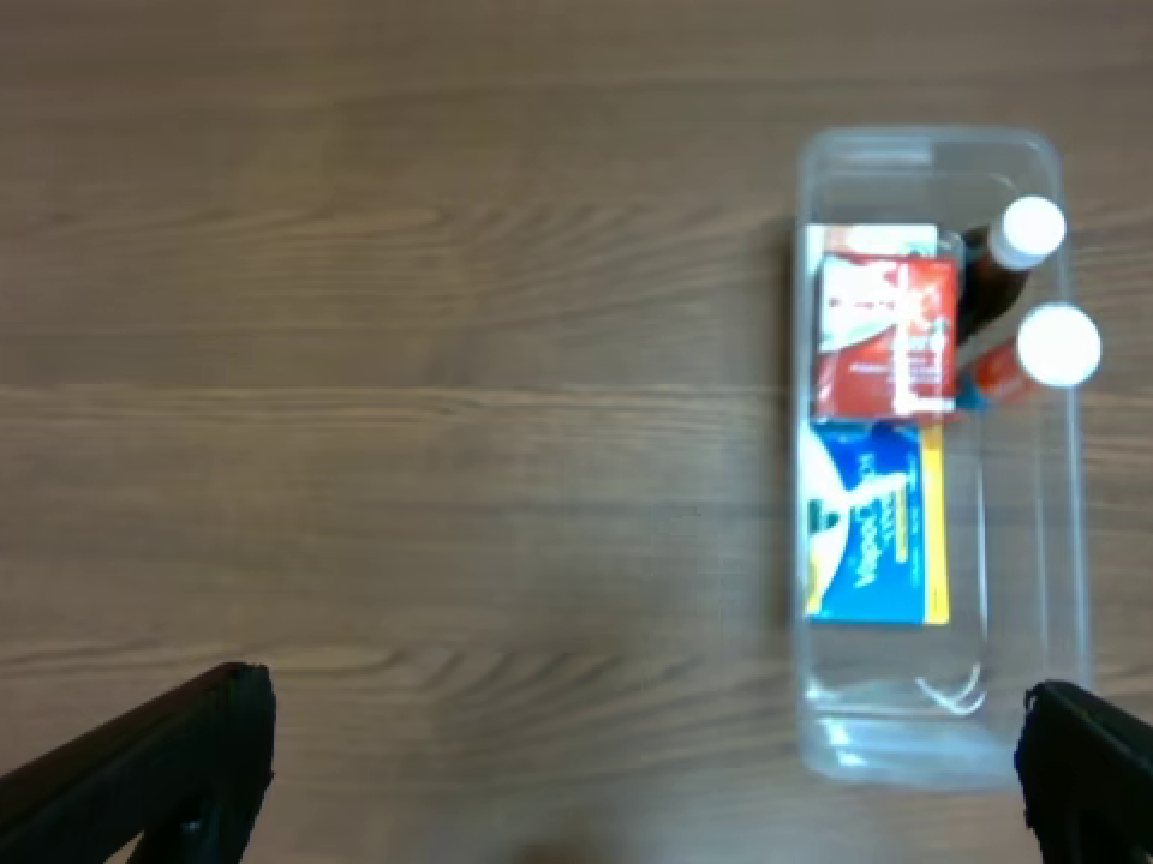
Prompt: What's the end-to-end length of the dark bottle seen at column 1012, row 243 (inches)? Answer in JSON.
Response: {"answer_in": 2.7}

